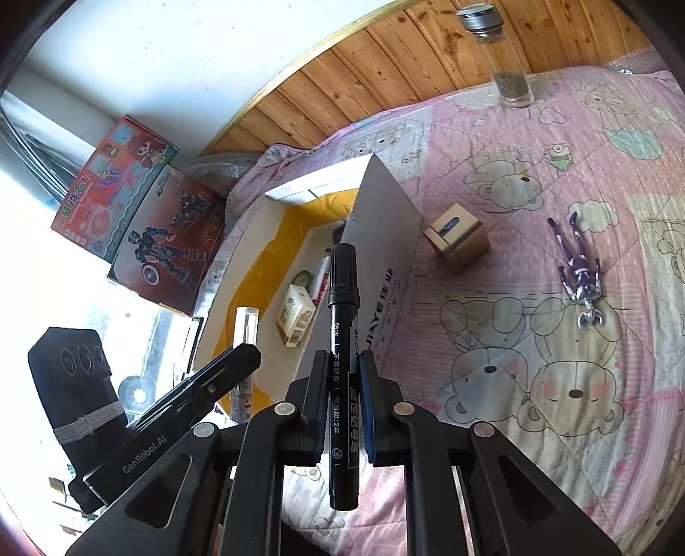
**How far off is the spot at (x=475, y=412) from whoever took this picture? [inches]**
7.8

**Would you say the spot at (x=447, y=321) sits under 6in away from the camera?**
No.

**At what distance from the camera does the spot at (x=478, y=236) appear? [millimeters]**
233

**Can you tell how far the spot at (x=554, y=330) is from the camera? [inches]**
7.0

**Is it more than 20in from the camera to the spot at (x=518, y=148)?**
No.

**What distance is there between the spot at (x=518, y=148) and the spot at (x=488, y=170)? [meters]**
0.064

